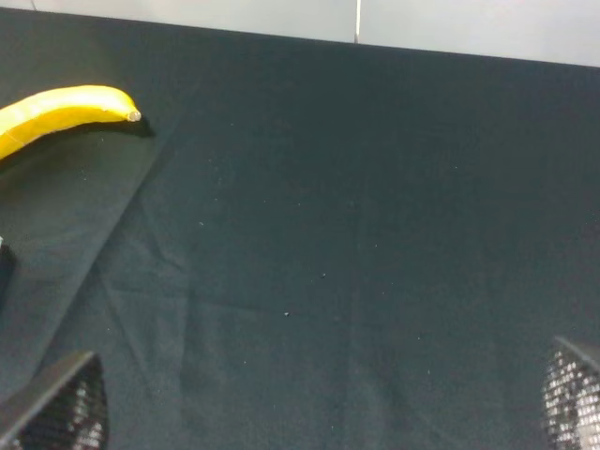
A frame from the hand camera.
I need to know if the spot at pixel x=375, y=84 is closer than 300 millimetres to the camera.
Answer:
no
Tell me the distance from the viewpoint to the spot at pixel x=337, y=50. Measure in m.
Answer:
Roughly 0.644 metres.
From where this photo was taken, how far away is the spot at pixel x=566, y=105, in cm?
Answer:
Roughly 56.9 centimetres.
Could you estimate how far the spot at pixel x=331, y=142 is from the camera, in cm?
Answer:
Roughly 54.3 centimetres.
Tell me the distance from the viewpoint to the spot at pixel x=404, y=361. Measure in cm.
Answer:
It's roughly 39.3 centimetres from the lens.
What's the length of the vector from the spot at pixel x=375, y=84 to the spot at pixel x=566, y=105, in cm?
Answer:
Just about 18.9 centimetres.
